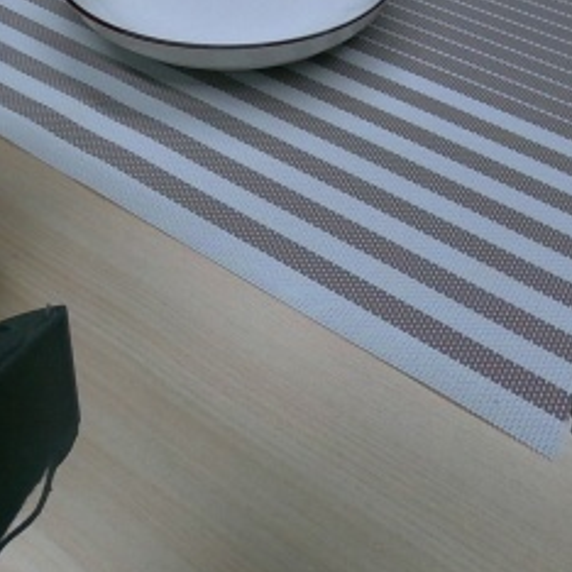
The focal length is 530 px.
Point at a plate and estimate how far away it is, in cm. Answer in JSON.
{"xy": [187, 28], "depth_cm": 27.6}
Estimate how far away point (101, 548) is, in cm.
15.5
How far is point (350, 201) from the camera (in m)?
0.226
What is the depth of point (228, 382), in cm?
18.3
